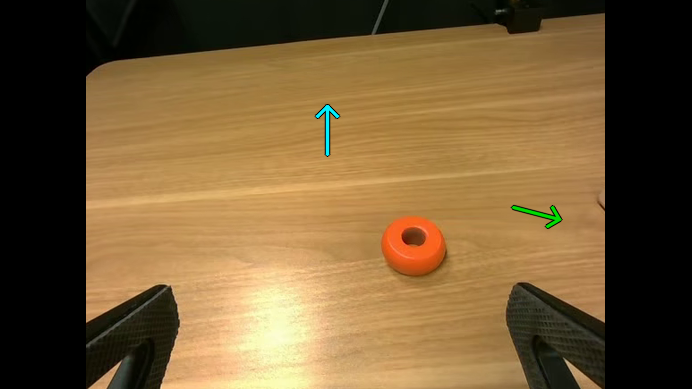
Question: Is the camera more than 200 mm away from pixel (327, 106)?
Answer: yes

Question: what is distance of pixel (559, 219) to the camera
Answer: 266 mm

